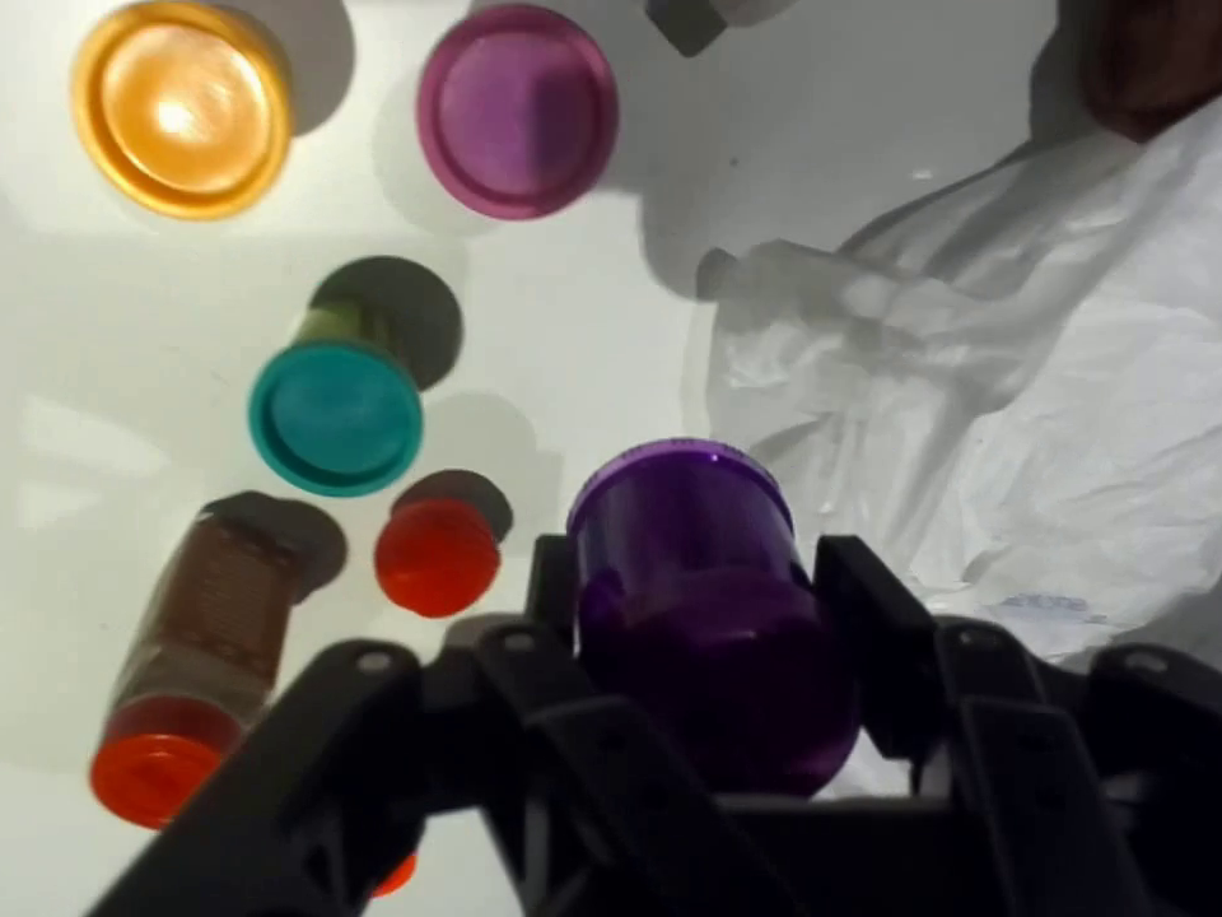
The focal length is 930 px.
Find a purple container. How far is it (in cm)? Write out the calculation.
Position in the image: (517, 87)
Opposite edges: (416, 112), (618, 112)
Apparent size = 618 - 416 = 202 px
True size ~ 5.0 cm
Depth = focal length * true size / apparent size = 930 * 5.0 / 202 = 23.0 cm
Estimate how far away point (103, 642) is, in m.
0.381
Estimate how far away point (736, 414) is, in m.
0.289
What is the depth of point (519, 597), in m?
0.386
